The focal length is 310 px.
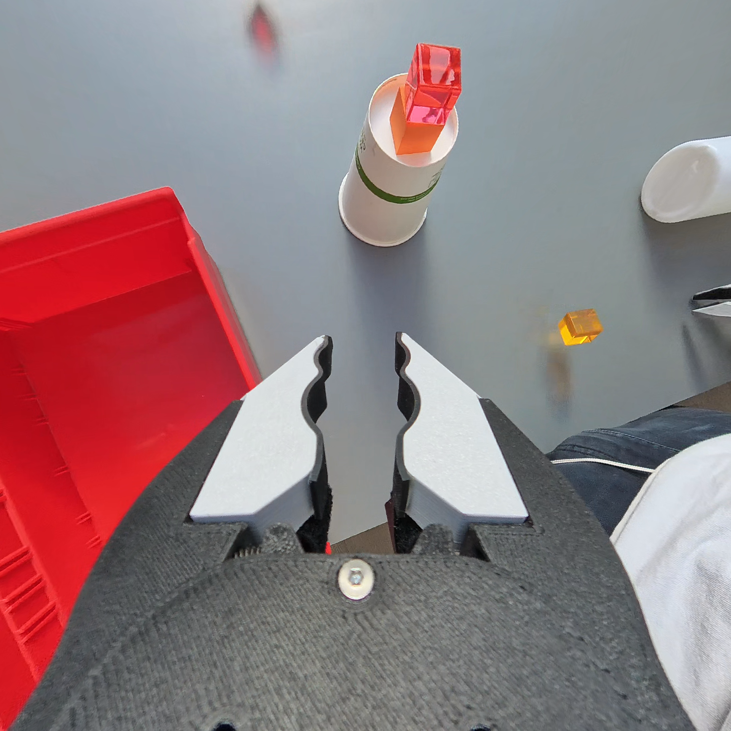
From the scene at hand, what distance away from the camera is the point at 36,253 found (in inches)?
7.80

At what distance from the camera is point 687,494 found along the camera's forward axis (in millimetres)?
229

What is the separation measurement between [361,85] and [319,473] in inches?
15.15

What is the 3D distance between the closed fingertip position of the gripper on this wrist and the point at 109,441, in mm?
277

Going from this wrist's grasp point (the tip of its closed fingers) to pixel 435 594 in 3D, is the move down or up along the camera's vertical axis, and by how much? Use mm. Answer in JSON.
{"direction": "down", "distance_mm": 50}

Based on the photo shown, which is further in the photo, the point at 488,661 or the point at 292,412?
the point at 292,412

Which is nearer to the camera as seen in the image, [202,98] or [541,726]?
[541,726]

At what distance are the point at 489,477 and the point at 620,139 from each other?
466mm

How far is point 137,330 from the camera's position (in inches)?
11.08

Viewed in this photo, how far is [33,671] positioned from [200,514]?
291 millimetres

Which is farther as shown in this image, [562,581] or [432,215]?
[432,215]

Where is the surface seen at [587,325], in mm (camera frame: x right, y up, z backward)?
(219, 39, -303)

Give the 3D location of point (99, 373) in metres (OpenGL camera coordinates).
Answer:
(-0.241, -0.007, -0.277)

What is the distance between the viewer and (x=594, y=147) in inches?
13.37

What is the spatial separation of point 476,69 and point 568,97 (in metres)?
0.108

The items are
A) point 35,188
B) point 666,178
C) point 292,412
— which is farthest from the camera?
point 666,178

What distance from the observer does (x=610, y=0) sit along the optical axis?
1.110 ft

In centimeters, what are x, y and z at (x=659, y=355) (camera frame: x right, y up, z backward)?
(33.9, 1.2, -35.4)

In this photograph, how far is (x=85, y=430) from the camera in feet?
0.906

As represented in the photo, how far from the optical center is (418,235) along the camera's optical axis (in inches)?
12.48

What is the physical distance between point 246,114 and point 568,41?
1.163ft

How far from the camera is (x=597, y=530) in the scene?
0.198ft

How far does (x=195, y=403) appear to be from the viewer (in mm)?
288

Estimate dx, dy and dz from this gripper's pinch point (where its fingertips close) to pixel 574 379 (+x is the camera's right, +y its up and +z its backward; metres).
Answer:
(0.233, -0.030, -0.188)

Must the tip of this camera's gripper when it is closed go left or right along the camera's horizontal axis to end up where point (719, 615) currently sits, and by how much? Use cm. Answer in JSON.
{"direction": "right", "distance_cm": 19.4}

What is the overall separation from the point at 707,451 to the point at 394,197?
0.307 meters

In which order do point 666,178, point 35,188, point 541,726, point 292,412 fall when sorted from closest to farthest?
point 541,726, point 292,412, point 35,188, point 666,178
